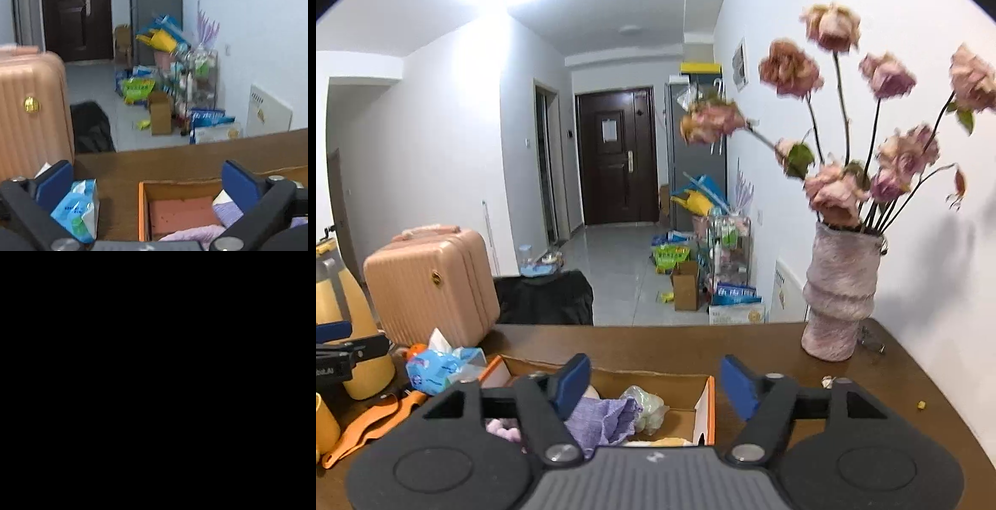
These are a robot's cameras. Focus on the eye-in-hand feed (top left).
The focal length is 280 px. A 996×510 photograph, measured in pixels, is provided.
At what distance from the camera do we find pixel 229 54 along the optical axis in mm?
1847

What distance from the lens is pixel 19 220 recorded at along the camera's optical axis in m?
0.072

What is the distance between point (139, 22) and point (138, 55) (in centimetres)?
38.2

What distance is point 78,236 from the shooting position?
365 millimetres

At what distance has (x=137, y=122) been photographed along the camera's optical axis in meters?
2.493

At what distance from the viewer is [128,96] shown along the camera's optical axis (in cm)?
278.8

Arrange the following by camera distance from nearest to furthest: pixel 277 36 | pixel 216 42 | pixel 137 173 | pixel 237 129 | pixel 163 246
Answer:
1. pixel 163 246
2. pixel 137 173
3. pixel 277 36
4. pixel 237 129
5. pixel 216 42

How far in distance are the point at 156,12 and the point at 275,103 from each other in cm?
194.3

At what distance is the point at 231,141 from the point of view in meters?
0.659

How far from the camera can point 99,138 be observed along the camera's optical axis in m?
1.194

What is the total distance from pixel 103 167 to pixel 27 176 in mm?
168

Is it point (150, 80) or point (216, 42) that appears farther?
point (150, 80)

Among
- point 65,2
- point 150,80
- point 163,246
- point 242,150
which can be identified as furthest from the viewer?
point 65,2

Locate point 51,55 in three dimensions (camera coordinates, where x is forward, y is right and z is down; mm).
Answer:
(484, -192, -126)

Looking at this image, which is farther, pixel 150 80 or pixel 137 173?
pixel 150 80

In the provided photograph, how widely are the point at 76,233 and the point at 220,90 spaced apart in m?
1.875

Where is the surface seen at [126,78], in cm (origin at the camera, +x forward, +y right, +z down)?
(301.1, -29.8, -50.3)

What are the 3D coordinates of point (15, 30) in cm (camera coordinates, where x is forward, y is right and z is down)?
(313.8, -178.3, -117.6)

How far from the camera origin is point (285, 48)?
1.195 meters

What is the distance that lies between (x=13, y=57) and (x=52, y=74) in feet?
0.289

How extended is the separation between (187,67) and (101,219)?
1.829 m

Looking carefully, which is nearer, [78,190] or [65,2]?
[78,190]

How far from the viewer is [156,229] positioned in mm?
374
